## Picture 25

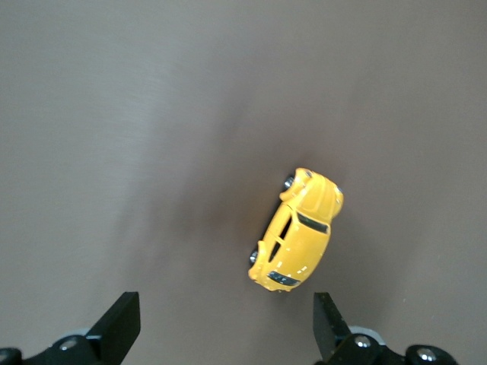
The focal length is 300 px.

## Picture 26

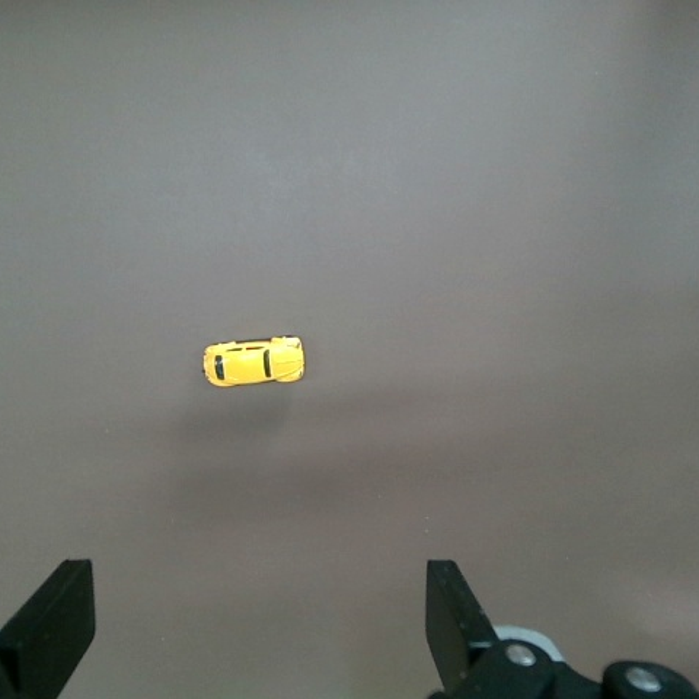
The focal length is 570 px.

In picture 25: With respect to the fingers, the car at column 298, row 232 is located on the right.
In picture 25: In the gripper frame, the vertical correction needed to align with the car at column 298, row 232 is 2 cm up.
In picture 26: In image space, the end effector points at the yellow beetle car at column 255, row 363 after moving up.
